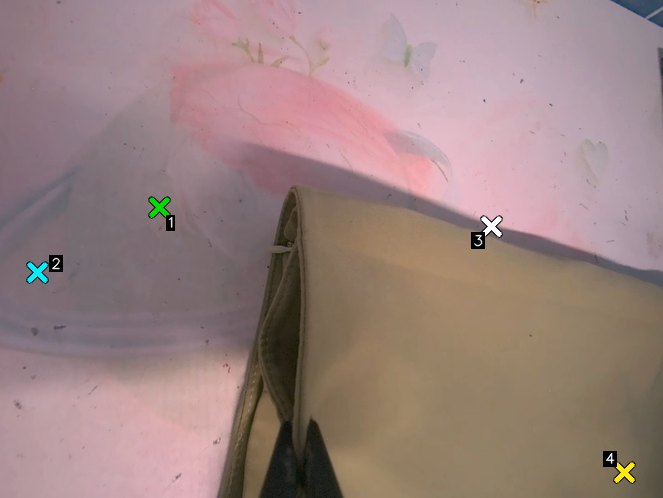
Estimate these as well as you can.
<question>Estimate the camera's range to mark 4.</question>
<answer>Roughly 237 mm</answer>
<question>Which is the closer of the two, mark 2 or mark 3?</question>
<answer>Mark 2</answer>
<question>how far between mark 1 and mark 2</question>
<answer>Roughly 58 mm</answer>
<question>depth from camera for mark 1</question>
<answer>Roughly 133 mm</answer>
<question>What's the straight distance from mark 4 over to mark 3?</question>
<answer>Roughly 210 mm</answer>
